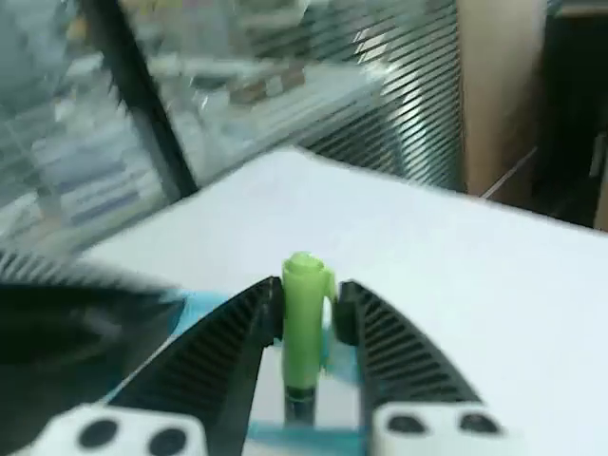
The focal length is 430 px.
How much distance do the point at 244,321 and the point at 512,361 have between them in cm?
29.5

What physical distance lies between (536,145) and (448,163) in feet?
1.517

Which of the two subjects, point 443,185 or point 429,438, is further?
point 443,185

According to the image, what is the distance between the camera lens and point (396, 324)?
0.356 ft

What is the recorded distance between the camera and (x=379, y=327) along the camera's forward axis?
0.107m

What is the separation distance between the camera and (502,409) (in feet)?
1.000

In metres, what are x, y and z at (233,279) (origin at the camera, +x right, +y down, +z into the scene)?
(-0.088, 0.057, 0.475)

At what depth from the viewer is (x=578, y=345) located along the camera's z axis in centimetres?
33.5

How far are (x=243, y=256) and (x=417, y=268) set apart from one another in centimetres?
20.2

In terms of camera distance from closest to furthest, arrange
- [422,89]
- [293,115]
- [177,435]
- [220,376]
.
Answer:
[177,435]
[220,376]
[293,115]
[422,89]

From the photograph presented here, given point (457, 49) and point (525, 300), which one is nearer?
point (525, 300)

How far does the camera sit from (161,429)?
2.67 inches

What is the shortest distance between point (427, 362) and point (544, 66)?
57.93 inches

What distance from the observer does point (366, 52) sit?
0.855m

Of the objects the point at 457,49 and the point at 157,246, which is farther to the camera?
the point at 457,49

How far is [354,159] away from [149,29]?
0.481 meters

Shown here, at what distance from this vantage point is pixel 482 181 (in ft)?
4.015

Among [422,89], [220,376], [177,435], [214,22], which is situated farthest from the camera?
[422,89]

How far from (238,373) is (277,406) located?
26.6cm

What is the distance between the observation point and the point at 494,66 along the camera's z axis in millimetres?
1104

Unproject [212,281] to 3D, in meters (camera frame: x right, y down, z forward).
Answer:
(-0.112, 0.060, 0.479)

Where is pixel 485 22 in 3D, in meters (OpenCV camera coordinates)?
(0.415, -0.494, 1.030)

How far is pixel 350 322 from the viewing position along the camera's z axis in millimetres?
119
